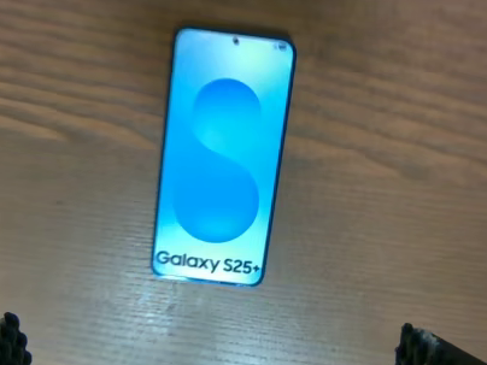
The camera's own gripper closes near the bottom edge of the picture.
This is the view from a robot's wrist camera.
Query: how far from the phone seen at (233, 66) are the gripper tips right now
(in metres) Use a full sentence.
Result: The separation between the fingertips and the phone seen at (233, 66) measures 0.187 metres.
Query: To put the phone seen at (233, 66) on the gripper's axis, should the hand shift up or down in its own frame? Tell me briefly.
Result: Shift up.
